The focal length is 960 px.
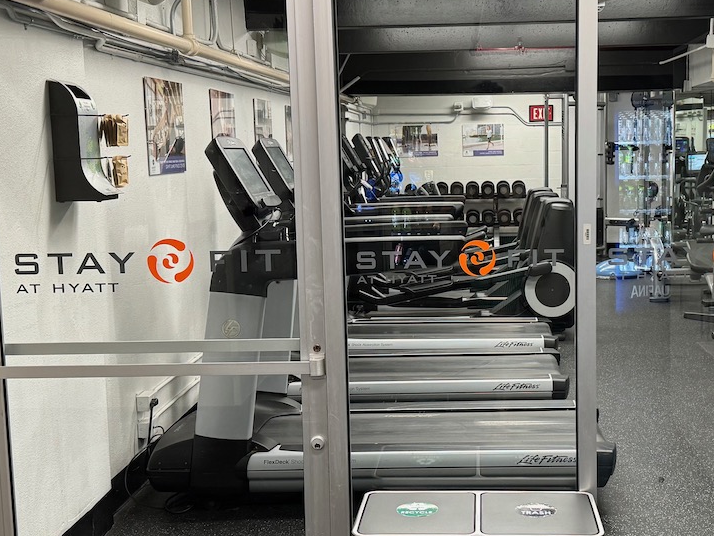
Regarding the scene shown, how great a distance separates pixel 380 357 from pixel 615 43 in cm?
132

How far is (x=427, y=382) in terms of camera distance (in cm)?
395

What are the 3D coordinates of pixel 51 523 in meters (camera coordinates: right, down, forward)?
(-0.98, 0.83, 3.22)

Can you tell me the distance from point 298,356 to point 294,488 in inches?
34.3

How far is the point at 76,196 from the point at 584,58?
5.02ft

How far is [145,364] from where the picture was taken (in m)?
2.90

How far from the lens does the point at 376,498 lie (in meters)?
2.70

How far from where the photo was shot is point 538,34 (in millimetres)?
2789

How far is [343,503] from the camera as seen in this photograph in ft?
9.37

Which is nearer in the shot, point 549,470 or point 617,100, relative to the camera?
point 617,100

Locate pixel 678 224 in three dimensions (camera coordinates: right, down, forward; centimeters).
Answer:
(102, -14, 295)

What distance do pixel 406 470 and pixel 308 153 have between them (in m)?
1.23

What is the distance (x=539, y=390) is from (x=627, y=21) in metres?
1.83

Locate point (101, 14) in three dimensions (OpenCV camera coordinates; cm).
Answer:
(-74, -75, 291)

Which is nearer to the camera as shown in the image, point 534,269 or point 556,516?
point 556,516

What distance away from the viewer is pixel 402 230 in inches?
122

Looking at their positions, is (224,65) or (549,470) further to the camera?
(549,470)

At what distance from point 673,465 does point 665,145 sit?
110 centimetres

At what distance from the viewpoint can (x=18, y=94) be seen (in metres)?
2.95

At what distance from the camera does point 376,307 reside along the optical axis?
10.3 feet

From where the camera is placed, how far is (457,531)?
2.47 meters
